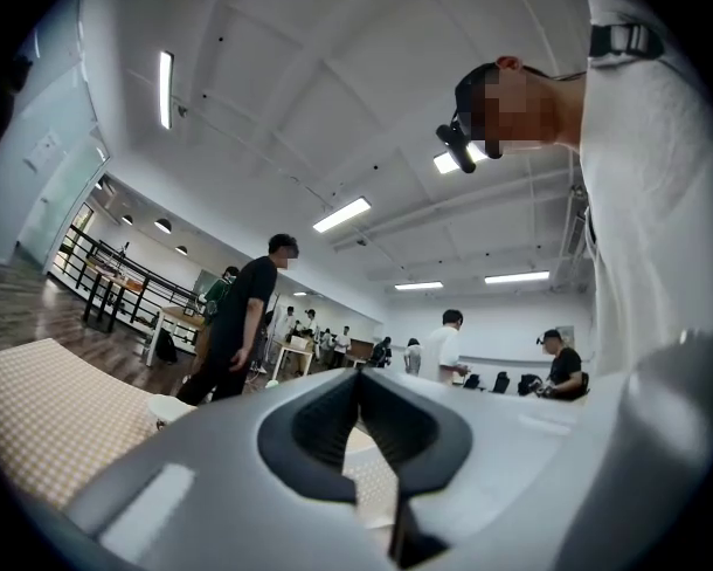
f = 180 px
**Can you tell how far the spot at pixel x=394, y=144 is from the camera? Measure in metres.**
1.98 meters

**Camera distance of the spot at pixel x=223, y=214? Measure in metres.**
2.84 meters

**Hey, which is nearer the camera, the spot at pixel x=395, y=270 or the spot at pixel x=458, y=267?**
The spot at pixel x=458, y=267

